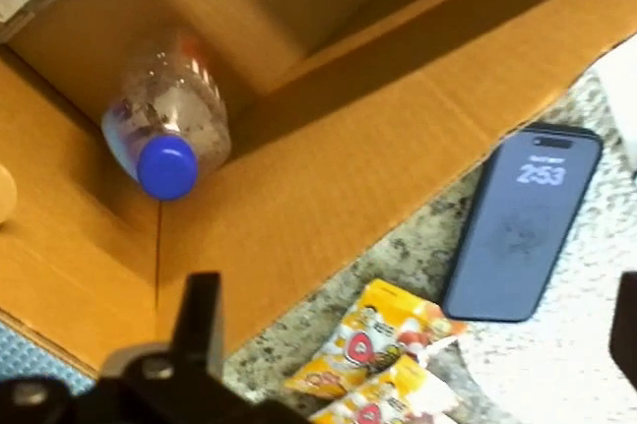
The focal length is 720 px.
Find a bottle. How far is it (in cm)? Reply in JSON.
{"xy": [171, 108], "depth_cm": 39.2}
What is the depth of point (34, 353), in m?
1.689
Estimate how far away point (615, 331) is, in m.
0.162
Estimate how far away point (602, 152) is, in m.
0.454
